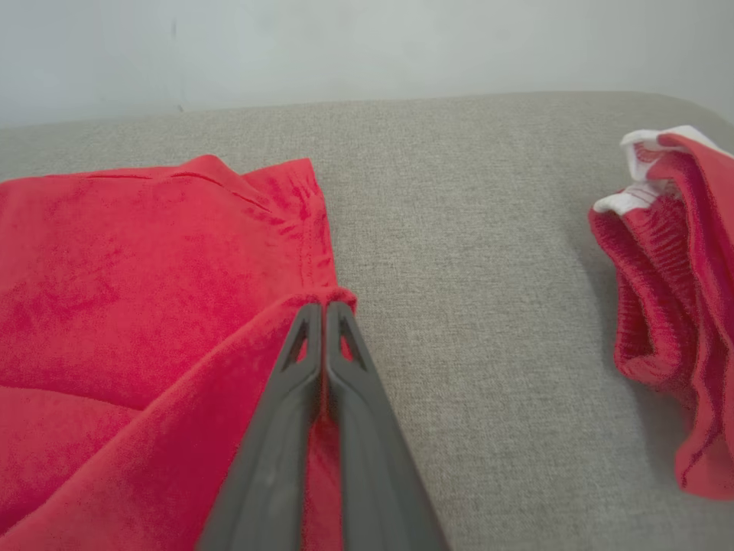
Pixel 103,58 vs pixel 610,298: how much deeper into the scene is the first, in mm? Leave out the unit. 203
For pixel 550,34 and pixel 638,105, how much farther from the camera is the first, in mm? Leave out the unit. 99
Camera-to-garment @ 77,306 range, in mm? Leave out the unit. 163
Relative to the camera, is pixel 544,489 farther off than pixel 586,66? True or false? false
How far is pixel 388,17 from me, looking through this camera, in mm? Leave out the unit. 396
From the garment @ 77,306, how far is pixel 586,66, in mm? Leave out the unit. 547
